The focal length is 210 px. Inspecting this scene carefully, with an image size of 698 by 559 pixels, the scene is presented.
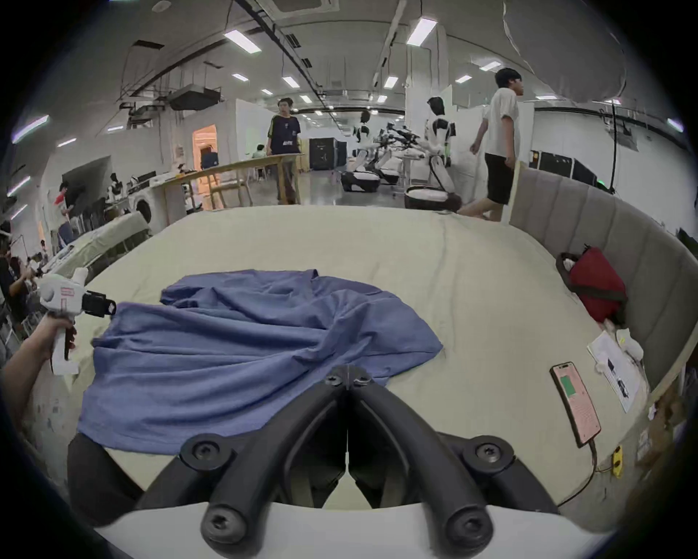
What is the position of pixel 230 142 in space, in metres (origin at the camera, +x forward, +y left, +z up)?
(4.881, 3.747, 4.361)

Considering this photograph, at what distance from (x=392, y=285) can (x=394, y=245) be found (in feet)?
0.684

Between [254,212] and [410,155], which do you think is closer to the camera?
[254,212]

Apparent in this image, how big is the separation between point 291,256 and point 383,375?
388 mm

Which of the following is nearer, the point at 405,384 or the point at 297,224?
the point at 405,384

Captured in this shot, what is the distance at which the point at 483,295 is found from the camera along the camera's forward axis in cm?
39.2

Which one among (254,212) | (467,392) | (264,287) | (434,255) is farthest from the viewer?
(254,212)

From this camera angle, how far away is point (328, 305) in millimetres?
333

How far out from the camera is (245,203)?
285.0 cm

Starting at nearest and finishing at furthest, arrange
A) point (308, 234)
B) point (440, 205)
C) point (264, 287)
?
point (264, 287)
point (308, 234)
point (440, 205)

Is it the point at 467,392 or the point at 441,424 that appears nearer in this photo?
the point at 441,424

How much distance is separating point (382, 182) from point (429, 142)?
8.240 ft

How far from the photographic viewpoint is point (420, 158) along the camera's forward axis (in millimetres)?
3088

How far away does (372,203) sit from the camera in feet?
9.445

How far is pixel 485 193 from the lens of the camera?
2.375m

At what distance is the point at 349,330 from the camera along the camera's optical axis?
283 millimetres

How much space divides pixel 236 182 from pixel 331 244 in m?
2.748

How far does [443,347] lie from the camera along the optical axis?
288 mm

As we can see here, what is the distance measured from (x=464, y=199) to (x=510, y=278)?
315.0cm

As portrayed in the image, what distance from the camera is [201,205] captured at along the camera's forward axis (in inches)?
131.17

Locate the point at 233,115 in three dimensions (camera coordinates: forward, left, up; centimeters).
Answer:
(438.5, 359.5, 509.9)

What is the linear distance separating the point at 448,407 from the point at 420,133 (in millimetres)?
5897

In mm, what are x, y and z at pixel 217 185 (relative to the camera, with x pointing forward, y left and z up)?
(2451, 1945, 1392)
